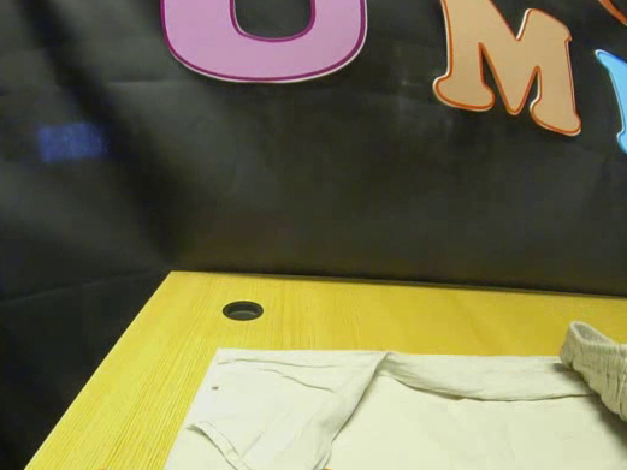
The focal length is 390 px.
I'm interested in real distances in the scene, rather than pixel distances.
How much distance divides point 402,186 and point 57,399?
795 millimetres

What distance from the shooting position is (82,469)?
0.188 m

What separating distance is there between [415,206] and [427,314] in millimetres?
186

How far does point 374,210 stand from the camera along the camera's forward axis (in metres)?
0.593

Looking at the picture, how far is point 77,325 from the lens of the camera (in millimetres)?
555

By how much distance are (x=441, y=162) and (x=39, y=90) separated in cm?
59.7

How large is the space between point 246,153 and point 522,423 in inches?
19.86

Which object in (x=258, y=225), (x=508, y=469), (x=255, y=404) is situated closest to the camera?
(x=508, y=469)

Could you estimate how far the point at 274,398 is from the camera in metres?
0.310

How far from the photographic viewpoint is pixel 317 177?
56.5cm

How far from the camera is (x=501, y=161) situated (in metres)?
0.571

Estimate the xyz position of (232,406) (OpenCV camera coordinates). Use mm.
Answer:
(-65, 166, 292)

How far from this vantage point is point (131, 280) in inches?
22.23

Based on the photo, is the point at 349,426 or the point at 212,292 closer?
the point at 349,426

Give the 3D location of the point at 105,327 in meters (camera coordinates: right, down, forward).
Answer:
(-0.356, 0.174, 0.573)

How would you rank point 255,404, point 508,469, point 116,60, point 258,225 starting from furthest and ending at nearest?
point 258,225 → point 116,60 → point 255,404 → point 508,469

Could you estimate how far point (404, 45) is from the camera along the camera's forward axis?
0.488m

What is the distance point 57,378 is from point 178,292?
356 millimetres

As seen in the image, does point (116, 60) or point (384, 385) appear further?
point (116, 60)

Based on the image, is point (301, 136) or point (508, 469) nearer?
point (508, 469)

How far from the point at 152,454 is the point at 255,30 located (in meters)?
0.572

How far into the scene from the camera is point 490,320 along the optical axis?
54.2 cm

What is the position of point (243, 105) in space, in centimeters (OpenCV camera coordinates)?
(-8.6, -21.1, 51.2)
